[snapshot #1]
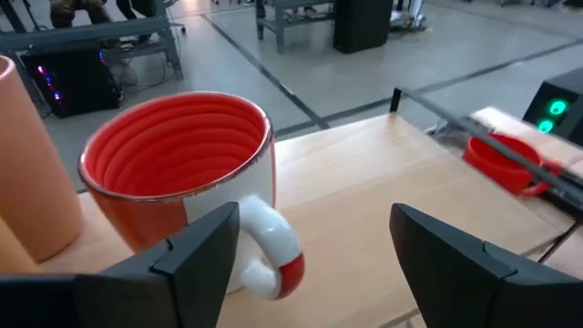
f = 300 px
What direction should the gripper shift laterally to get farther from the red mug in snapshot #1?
right
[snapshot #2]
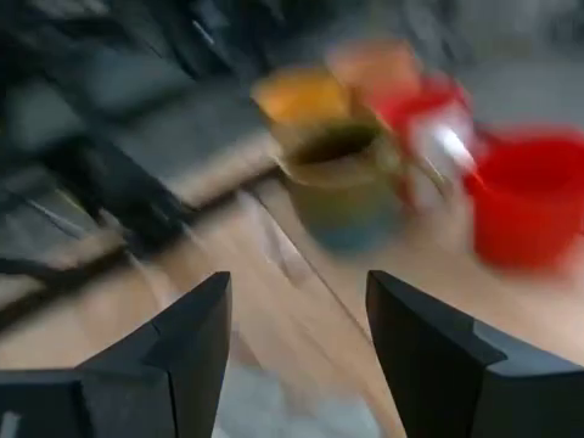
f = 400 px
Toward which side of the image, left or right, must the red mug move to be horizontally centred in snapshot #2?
left
